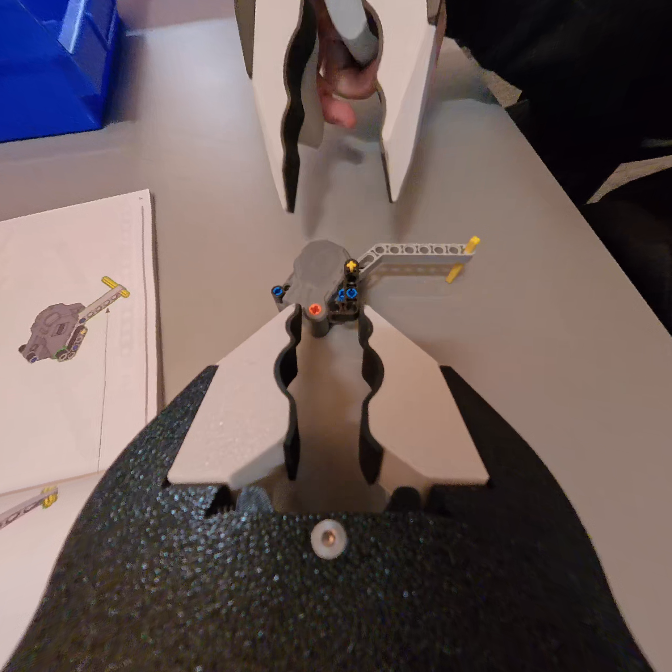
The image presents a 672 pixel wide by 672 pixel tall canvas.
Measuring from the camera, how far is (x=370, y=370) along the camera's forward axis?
0.356ft

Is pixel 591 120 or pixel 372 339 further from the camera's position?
pixel 591 120

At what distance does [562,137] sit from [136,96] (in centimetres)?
38.5

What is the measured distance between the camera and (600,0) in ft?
0.593

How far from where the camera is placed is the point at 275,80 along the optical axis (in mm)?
144

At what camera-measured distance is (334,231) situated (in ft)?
0.675

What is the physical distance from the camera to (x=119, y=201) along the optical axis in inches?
8.42

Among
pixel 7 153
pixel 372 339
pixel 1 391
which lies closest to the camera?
pixel 372 339

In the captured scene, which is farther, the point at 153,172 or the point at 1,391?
the point at 153,172

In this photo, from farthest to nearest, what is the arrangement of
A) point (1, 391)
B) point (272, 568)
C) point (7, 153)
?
point (7, 153), point (1, 391), point (272, 568)

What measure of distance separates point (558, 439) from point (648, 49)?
25.5 centimetres

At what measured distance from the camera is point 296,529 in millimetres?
51

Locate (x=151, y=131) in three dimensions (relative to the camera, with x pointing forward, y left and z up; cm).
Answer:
(24.5, 15.6, 17.2)

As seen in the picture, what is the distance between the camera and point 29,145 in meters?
0.241

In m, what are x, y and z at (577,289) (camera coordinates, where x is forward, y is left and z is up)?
(0.186, -0.152, 0.029)

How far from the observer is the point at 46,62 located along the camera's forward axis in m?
0.200

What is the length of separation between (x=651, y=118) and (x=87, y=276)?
42.5 centimetres

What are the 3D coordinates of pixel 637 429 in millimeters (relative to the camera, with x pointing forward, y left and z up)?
(155, -157, -49)

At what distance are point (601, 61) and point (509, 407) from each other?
0.244m

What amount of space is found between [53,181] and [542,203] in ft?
1.213

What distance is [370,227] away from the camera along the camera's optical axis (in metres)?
0.207

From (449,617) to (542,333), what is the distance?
0.579ft

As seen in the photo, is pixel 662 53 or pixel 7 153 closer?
pixel 662 53
